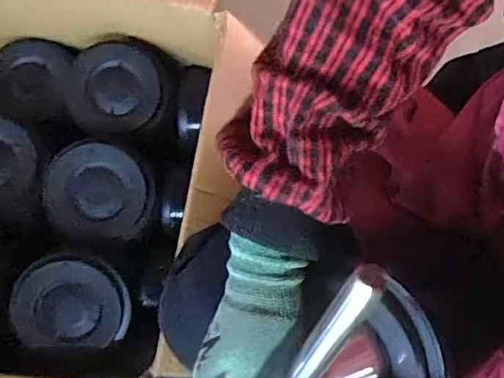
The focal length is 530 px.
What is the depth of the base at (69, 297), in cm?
58.6
